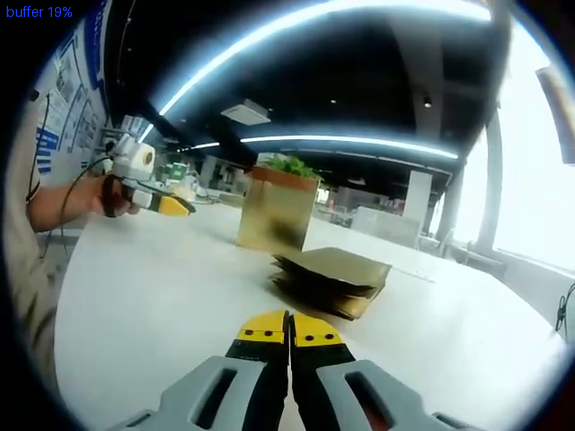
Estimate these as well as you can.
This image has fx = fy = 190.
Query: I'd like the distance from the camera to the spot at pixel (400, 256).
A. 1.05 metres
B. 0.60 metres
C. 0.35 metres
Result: B
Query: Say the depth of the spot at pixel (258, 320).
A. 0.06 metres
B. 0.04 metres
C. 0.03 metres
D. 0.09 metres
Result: D
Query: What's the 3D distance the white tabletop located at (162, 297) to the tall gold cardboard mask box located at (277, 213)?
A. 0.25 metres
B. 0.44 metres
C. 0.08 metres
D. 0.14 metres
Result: A
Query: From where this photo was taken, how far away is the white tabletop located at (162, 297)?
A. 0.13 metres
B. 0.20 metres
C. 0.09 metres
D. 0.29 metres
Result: A
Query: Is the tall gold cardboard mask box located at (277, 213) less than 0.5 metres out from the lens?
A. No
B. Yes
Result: B
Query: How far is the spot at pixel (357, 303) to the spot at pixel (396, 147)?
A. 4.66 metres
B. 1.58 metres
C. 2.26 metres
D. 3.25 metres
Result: A
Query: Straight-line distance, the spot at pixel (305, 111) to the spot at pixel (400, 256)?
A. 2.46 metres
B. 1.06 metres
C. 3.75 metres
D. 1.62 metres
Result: C
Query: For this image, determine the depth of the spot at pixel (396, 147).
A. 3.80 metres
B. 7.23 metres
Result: A
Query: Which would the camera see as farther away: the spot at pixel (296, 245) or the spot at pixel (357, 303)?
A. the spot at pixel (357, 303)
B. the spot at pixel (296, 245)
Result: B
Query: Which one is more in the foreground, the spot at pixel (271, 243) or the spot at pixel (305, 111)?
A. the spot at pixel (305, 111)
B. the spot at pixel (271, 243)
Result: B
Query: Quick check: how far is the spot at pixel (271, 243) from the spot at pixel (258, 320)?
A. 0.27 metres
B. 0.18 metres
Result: A
